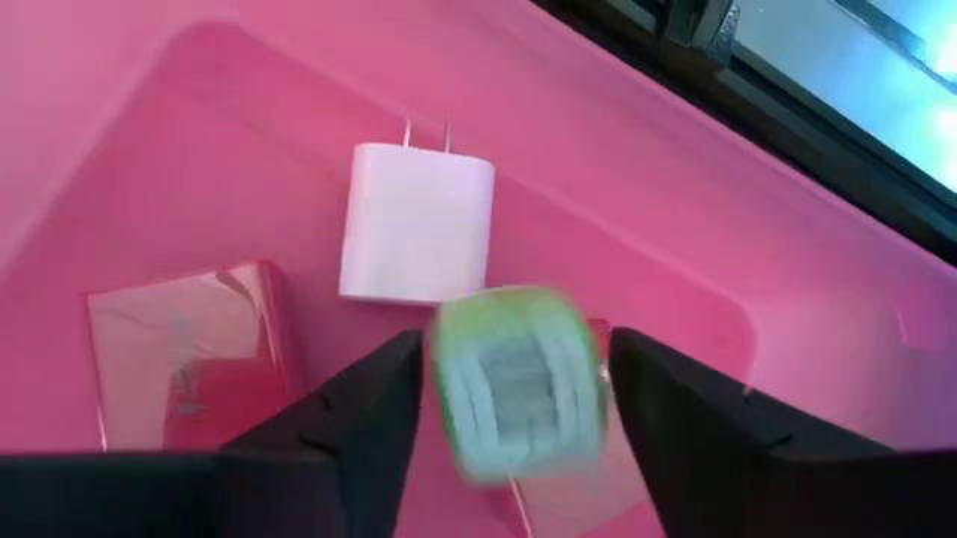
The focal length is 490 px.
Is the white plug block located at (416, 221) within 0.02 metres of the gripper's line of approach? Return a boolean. False
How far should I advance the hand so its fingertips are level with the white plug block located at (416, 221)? 3.6 centimetres.
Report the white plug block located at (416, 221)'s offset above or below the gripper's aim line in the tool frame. 2.0 centimetres up.
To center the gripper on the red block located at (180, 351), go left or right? Left.
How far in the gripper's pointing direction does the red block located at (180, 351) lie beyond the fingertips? 0.8 centimetres.
